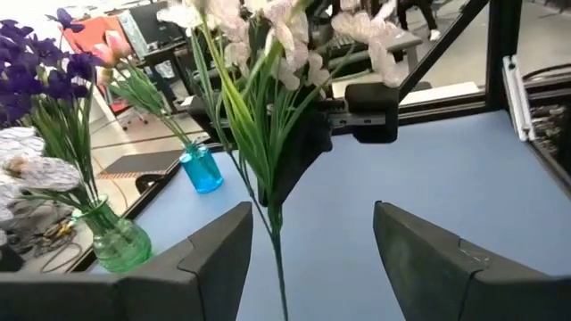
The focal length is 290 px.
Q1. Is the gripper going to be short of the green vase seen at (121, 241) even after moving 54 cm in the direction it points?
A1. No.

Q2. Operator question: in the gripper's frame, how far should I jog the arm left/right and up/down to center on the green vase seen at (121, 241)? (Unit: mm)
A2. 258 mm to the left, 199 mm down.

